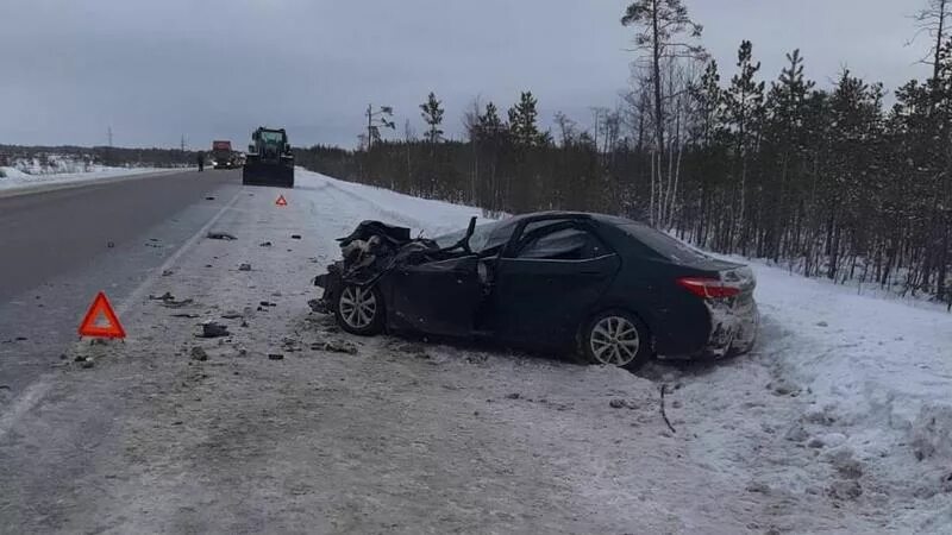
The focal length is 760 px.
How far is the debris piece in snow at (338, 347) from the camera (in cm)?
695.7
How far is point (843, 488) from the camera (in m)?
4.238
